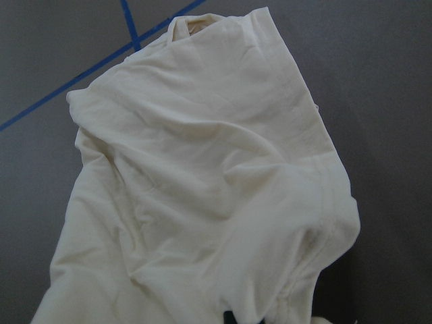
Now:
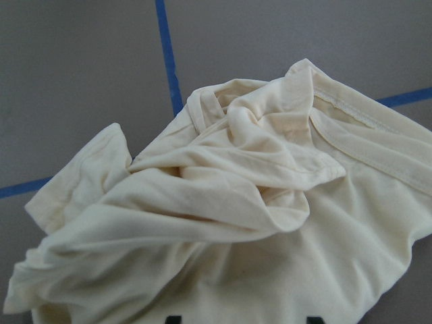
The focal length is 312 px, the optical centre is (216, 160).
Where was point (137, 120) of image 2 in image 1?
[107, 40]
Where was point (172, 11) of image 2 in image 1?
out of view
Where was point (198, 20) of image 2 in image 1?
out of view
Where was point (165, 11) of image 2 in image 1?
out of view
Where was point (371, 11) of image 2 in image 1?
out of view
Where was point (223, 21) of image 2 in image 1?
out of view
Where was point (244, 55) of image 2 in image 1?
out of view
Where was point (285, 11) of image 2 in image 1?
out of view
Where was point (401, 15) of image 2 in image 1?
out of view
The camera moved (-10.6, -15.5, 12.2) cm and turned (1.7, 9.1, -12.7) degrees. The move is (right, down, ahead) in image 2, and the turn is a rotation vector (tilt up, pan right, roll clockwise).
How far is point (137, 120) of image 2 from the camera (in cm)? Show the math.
Match in image 1: (107, 40)
Lens distortion: small
Without the rotation = (107, 40) rotated by (-1.7, -9.1, 12.7) degrees = (80, 16)
Disparity in y = 16 - 120 = -104 px
Pixels from centre = 16 - 160 = -144 px
Depth = (focal length × move down - pixels from centre × move ahead) / disparity = (312 × (-15.5) - (-144) × 12.2) / (-104) = (-4836 - (-1756.8)) / (-104) = -3079.2 / (-104) = 29.6 cm
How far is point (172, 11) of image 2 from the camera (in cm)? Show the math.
Match in image 1: out of view, so can't triangulate
Depth by eye ≈ 34.0 cm
